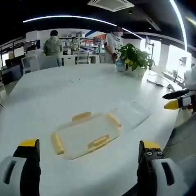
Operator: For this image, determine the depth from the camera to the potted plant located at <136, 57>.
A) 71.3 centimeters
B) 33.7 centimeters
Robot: A
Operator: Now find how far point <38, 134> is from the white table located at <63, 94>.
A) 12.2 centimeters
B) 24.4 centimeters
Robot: B
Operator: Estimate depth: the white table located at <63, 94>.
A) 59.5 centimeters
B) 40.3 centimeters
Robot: B
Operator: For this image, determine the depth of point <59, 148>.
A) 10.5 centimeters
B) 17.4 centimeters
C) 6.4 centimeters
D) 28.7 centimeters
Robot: B
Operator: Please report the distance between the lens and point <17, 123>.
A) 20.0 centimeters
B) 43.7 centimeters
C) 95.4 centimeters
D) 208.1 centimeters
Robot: A
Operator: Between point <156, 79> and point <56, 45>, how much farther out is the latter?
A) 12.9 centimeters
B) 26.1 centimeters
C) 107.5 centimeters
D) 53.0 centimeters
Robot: C
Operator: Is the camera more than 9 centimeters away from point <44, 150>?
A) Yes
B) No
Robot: A
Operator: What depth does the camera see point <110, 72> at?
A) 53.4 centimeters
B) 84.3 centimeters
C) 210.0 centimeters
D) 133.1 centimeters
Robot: B
